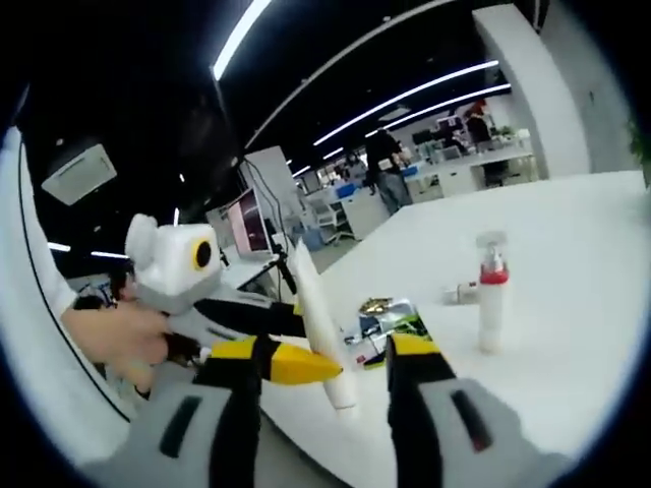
Point x=333, y=178 or the white spray bottle at x=491, y=295, farther from camera?
1) point x=333, y=178
2) the white spray bottle at x=491, y=295
Answer:
1
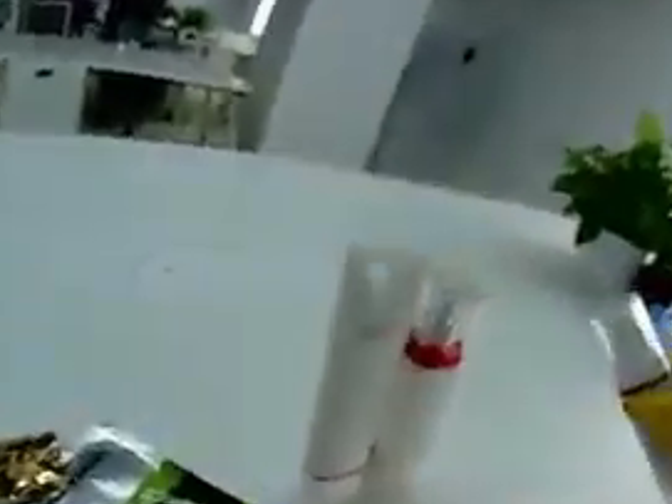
Point x=281, y=443 or the red collar at x=435, y=353, farther from camera?
1) the red collar at x=435, y=353
2) point x=281, y=443
Answer:
2
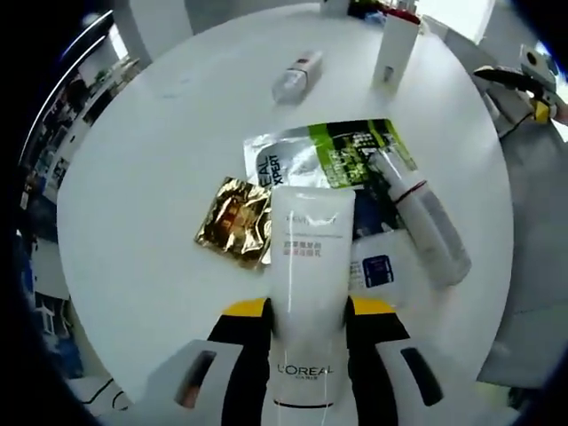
Point x=381, y=145 or point x=170, y=234, farther from camera?
1) point x=170, y=234
2) point x=381, y=145
Answer:
2
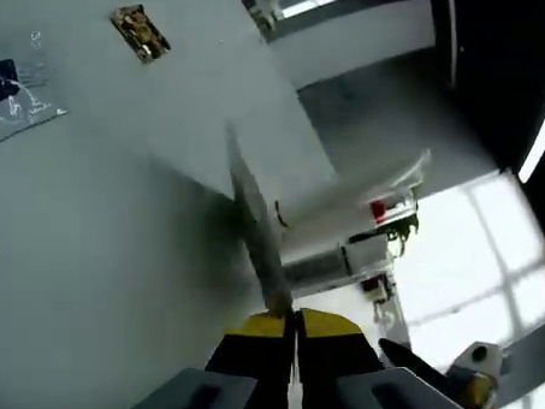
Point x=296, y=243 or point x=173, y=165, farther from camera?
1) point x=296, y=243
2) point x=173, y=165
Answer:
1
